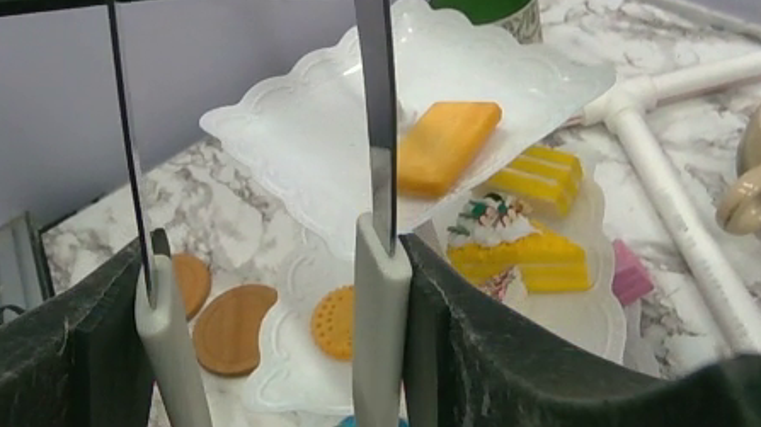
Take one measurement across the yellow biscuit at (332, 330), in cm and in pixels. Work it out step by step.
Real size ≈ 4.0 cm
Edge pixels: (332, 291), (332, 358)
Apparent size = 358 − 291 = 67 px
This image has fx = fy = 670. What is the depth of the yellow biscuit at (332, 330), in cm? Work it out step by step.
Distance from the camera = focal length × real size ÷ apparent size = 670 × 4.0 ÷ 67 = 40.0 cm
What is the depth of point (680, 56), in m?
0.66
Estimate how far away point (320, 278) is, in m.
0.41
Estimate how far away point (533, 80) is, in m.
0.30
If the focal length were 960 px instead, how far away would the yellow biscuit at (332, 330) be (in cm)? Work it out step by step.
Distance from the camera = focal length × real size ÷ apparent size = 960 × 4.0 ÷ 67 = 57.3 cm
